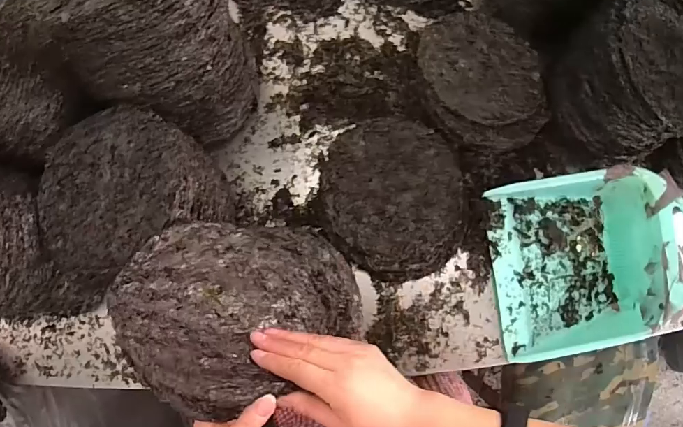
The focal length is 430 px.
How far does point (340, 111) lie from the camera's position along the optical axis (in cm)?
64.4

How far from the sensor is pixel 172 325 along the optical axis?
332 mm

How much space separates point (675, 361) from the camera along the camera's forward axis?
1138mm

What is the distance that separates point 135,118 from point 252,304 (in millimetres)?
251

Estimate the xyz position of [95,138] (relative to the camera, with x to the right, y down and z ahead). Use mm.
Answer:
(-280, -97, 435)

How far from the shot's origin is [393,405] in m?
0.315

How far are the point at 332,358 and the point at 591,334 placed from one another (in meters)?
0.467

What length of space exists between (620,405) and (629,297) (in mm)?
322

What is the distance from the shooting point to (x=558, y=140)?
2.003ft

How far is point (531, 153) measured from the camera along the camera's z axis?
2.046 feet

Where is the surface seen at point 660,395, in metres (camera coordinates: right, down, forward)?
(1.233, 0.600, 1.167)

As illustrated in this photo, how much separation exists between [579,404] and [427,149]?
1.936ft

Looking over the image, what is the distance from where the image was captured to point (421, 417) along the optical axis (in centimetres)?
31.7

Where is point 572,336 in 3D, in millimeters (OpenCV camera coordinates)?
(366, 173, 579)

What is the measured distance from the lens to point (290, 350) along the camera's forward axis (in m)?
0.338

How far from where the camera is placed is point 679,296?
455 mm
